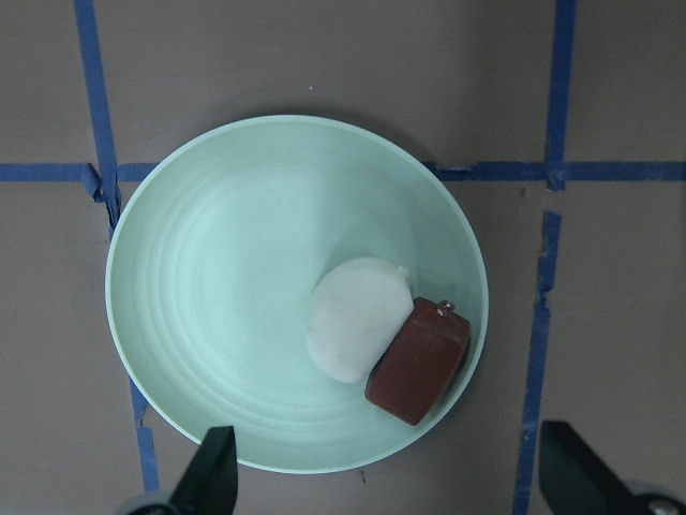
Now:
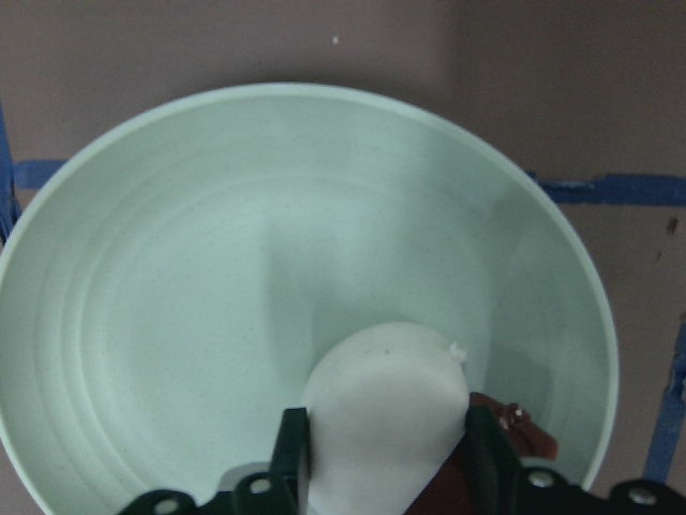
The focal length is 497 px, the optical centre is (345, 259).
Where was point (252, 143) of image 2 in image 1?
[264, 149]
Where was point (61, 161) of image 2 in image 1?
[148, 164]
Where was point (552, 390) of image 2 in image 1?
[454, 298]
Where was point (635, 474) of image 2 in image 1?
[524, 363]
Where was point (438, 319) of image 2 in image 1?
[383, 256]
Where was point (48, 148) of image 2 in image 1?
[139, 156]
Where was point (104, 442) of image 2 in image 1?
[172, 345]
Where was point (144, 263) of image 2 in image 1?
[198, 225]
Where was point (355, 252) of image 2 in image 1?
[328, 215]
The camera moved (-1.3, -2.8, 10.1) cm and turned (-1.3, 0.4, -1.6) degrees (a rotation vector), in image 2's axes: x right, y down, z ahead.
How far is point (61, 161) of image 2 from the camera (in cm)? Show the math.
Match in image 1: (148, 164)
Lens distortion: small
With the camera's turn undone = (148, 164) rotated by (1.3, -0.4, 1.6) degrees = (146, 146)
Shift in x = 146 − 61 = 85 px
Pixels from centre = 146 − 345 = -199 px
Depth = (focal length × move right − pixels from centre × move ahead) ÷ shift = (497 × (-1.3) − (-199) × 10.1) ÷ 85 = (-646.1 − (-2009.9)) ÷ 85 = 1363.8 ÷ 85 = 16.0 cm
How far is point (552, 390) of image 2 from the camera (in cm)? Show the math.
Match in image 1: (454, 298)
Lens distortion: small
With the camera's turn undone = (454, 298) rotated by (1.3, -0.4, 1.6) degrees = (449, 290)
Shift in x = 449 − 552 = -103 px
Pixels from centre = 449 − 345 = 104 px
Depth = (focal length × move right − pixels from centre × move ahead) ÷ shift = (497 × (-1.3) − 104 × 10.1) ÷ (-103) = (-646.1 − 1050.4) ÷ (-103) = -1696.5 ÷ (-103) = 16.5 cm
